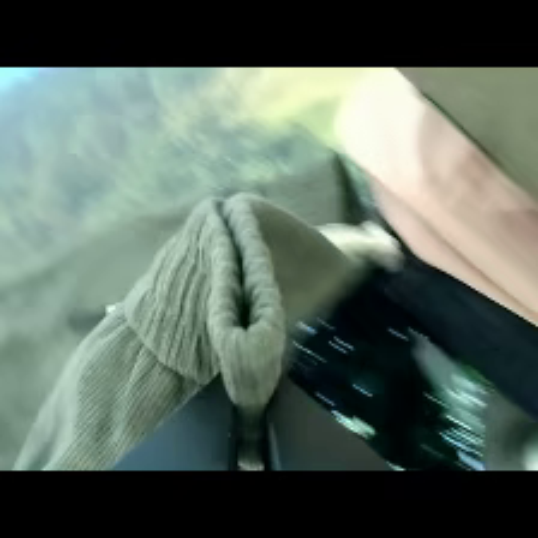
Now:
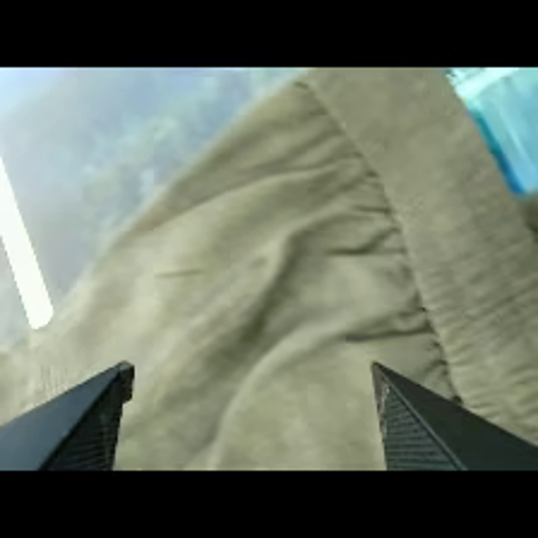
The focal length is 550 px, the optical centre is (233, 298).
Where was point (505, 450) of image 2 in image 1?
on the gripper
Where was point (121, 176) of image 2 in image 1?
[47, 148]
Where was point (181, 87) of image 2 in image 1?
[94, 86]
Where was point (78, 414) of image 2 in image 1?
on the gripper
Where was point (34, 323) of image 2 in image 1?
out of view
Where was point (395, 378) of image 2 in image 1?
on the gripper
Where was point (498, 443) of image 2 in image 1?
on the gripper
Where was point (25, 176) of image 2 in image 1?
out of view
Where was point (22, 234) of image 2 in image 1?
out of view
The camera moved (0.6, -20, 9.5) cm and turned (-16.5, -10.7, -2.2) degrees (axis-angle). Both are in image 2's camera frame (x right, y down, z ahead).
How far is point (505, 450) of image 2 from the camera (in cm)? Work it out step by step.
Match in image 1: it moves with the camera, so can't triangulate
Estimated depth ≈ 11.0 cm
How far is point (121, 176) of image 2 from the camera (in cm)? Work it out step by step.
Match in image 1: (47, 148)
Lens distortion: small
Without the rotation = (47, 148) rotated by (16.5, 10.7, 2.2) degrees = (149, -36)
Disparity in y = -36 - 176 = -212 px
Pixels from centre = -36 - 298 = -334 px
Depth = (focal length * move down - pixels from centre * move ahead) / disparity = (550 * (-20) - (-334) * 9.5) / (-212) = (-11000 - (-3173)) / (-212) = -7827 / (-212) = 36.9 cm
